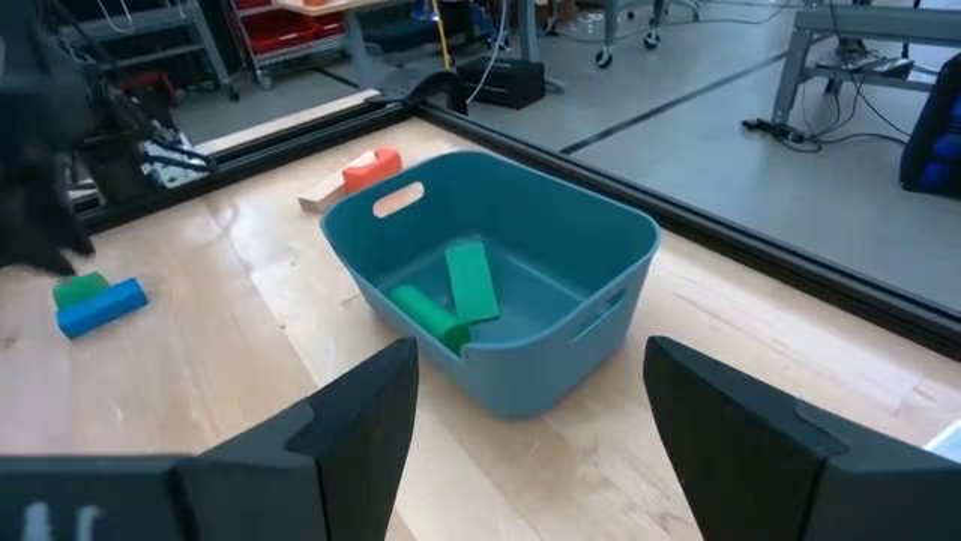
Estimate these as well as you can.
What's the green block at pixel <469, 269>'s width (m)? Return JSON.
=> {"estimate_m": 0.030}
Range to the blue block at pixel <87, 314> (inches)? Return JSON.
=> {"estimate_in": 15.0}
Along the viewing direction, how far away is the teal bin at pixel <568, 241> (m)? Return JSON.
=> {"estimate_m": 0.345}
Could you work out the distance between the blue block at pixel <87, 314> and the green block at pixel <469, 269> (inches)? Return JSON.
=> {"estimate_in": 12.1}
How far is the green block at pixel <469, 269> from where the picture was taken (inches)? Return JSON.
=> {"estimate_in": 14.2}
